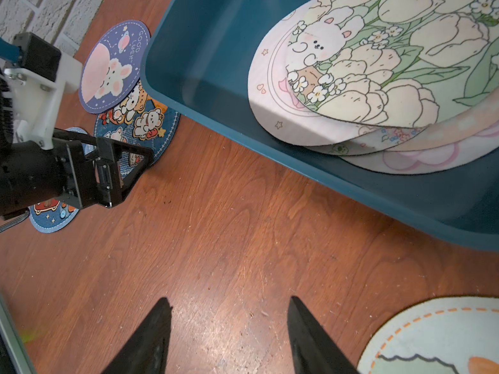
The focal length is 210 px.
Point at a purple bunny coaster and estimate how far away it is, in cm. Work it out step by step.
Position in the image: (111, 70)
Edge pixels: (101, 112), (125, 21)
Size in pixels = √((125 − 101)² + (112 − 21)²) = 94 px
True size ≈ 16.9 cm
Depth = focal length × true size ÷ size in pixels = 210 × 16.9 ÷ 94 = 37.8 cm
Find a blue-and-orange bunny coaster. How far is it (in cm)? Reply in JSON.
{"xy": [141, 122], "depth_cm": 32.4}
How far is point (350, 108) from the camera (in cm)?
19.2
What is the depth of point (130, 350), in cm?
7.2
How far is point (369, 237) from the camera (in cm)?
18.7
